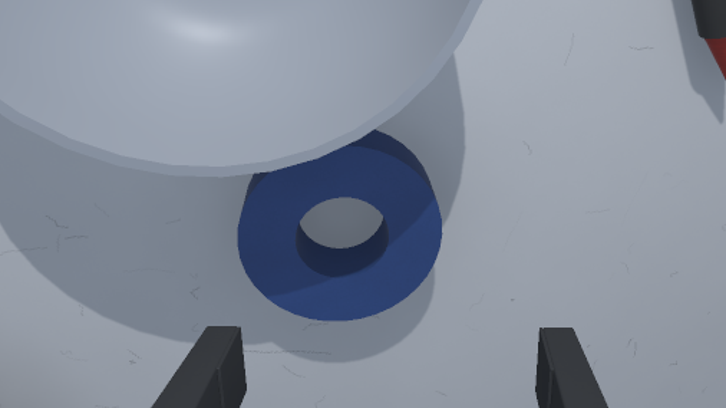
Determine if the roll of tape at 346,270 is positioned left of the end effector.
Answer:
Yep
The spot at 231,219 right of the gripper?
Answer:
Nope
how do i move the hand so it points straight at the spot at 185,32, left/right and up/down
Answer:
6 cm to the left, then 8 cm up
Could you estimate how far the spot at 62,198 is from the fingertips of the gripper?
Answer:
13 cm
